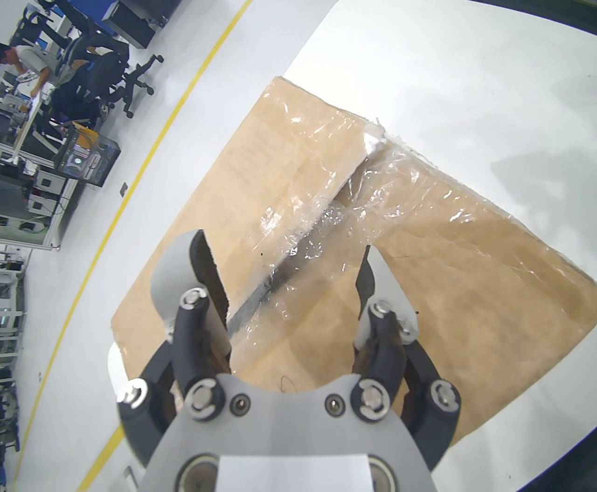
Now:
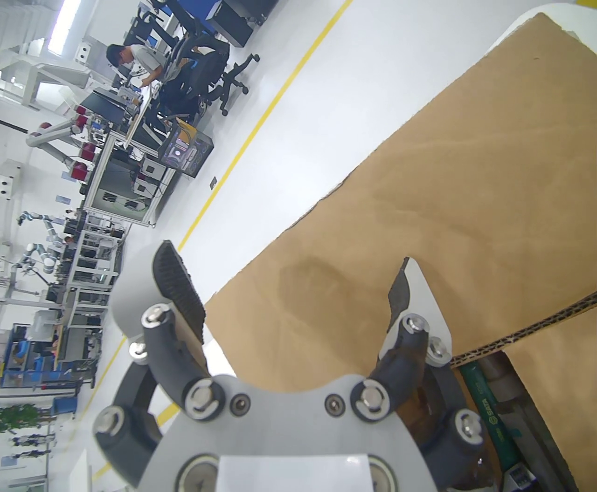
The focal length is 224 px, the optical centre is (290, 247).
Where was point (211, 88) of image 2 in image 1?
[112, 90]
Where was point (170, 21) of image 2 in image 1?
[62, 22]
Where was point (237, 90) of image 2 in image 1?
[142, 91]
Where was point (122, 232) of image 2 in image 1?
[20, 263]
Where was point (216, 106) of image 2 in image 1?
[120, 109]
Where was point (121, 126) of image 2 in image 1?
[8, 136]
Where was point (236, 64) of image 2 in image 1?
[138, 65]
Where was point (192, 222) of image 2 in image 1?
[105, 235]
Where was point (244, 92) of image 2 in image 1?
[149, 93]
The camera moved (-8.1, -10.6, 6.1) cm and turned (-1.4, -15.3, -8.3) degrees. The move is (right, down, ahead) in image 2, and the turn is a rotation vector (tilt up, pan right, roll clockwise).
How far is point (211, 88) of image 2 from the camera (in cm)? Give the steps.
In image 1: (112, 90)
Lens distortion: too large to triangulate
Depth ≈ 242.8 cm
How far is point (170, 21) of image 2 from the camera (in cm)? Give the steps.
In image 1: (62, 22)
Lens distortion: too large to triangulate
Depth ≈ 262.0 cm
